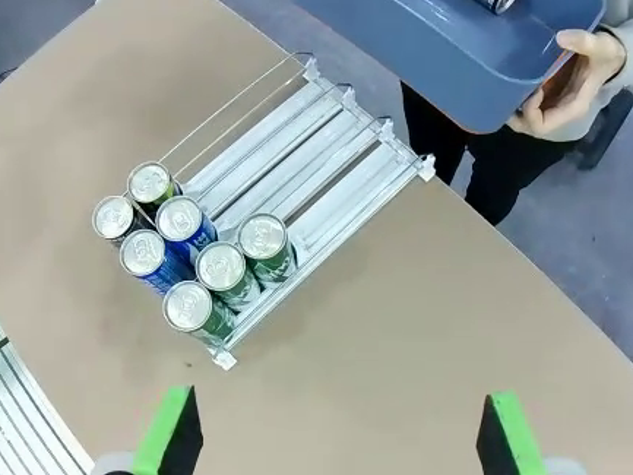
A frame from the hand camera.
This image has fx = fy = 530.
<question>Is the spot at column 67, row 127 more than 1600 millimeters from where the picture was taken? (yes/no)</question>
<answer>No.</answer>
<question>Judging from the image, how far is the spot at column 205, row 351 from the spot at column 357, row 412?</question>
<answer>About 204 millimeters.</answer>
<question>I'd like the distance from the camera to the spot at column 205, row 351.</question>
<answer>About 643 millimeters.</answer>
<question>How far does the camera sit from the spot at column 126, row 212?</question>
<answer>About 569 millimeters.</answer>
<question>How far do you reckon the spot at column 126, row 212 is from the spot at column 56, row 363?</question>
<answer>About 256 millimeters.</answer>
